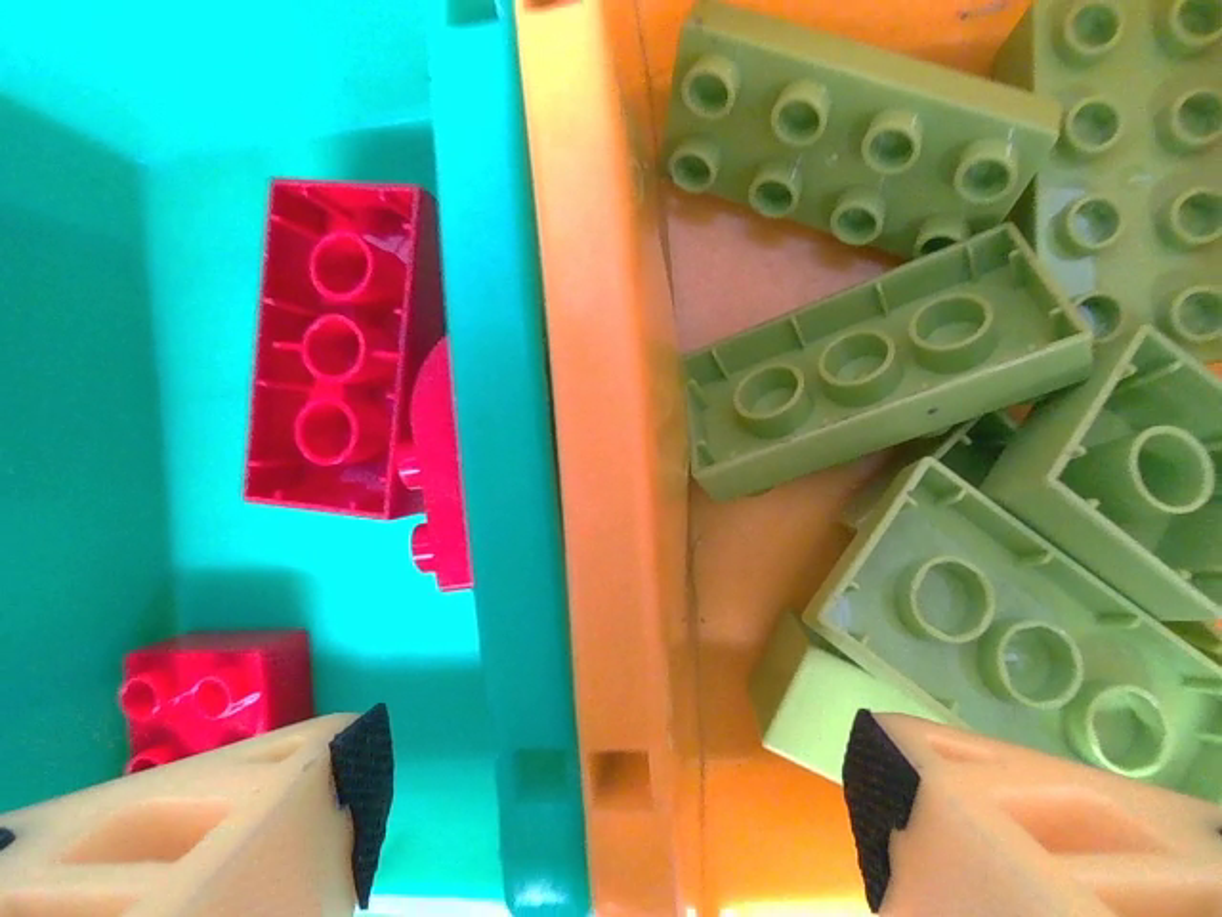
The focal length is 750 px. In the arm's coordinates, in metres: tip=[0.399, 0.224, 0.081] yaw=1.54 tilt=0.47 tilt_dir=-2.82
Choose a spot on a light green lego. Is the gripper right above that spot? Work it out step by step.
Light green lego: at (867, 144)
Where the gripper would land: (616, 750)
Error right in the image: about 0.036 m
Error up in the image: about 0.090 m
Image right, in the arm's axes = (cos(yaw), sin(yaw)) = (cos(1.54), sin(1.54)) = (0.031, 1.000)
Image up, in the arm's axes = (-sin(yaw), cos(yaw)) = (-1.000, 0.031)
Move = error right * image right + error up * image up = 0.036 * (0.031, 1.000) + 0.090 * (-1.000, 0.031) = (-0.089, 0.039) m
Target = tip + move = (0.399, 0.224) + (-0.089, 0.039) = (0.310, 0.263) m
Length of the move = sqrt((-0.089)^2 + 0.039^2) = 0.097 m
Lined up (within 0.02 m)? 0.097 >= 0.02, so no
